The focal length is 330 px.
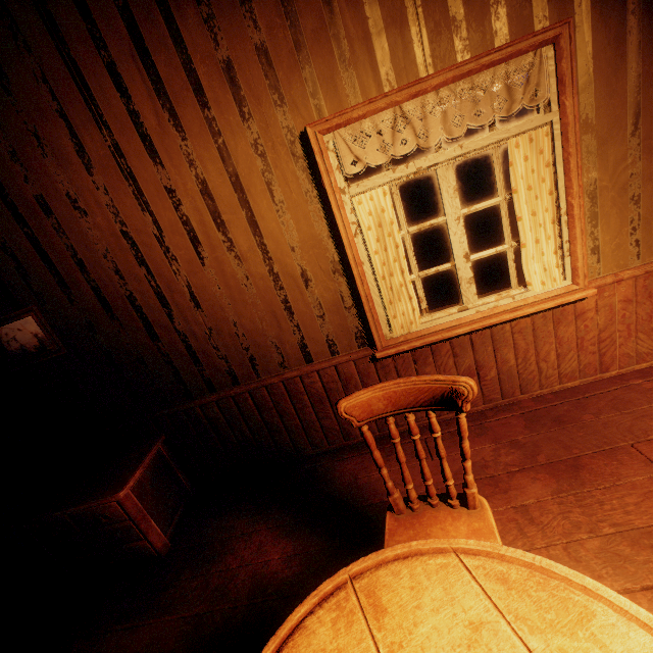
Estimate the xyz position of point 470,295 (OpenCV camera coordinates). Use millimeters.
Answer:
(1090, -235, 2465)

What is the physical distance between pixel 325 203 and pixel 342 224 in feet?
0.64

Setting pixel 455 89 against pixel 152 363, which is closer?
pixel 455 89

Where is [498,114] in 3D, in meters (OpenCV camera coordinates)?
(1.04, -1.28, 1.97)

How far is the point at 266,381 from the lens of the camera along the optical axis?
8.95ft

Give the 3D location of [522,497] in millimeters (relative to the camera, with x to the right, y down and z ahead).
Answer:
(1215, 1057, 2020)

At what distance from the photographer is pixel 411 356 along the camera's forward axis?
103 inches

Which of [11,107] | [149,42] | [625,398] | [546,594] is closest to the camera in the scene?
[546,594]

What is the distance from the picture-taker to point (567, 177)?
82.1 inches

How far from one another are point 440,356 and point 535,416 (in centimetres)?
85

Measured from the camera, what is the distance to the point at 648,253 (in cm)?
232

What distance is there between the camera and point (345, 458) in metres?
2.81

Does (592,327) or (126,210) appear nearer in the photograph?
(126,210)

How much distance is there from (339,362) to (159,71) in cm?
225

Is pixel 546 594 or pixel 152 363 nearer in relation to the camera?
pixel 546 594

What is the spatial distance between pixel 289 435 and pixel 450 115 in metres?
2.67

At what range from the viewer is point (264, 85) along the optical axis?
1.99 meters

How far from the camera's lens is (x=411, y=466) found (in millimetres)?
2506

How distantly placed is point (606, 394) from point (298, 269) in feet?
8.32

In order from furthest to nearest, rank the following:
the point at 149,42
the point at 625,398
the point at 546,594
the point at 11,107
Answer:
the point at 625,398 → the point at 11,107 → the point at 149,42 → the point at 546,594

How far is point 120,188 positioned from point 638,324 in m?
3.89

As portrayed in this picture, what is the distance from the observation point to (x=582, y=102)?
200 cm

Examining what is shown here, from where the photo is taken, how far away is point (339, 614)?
108 cm
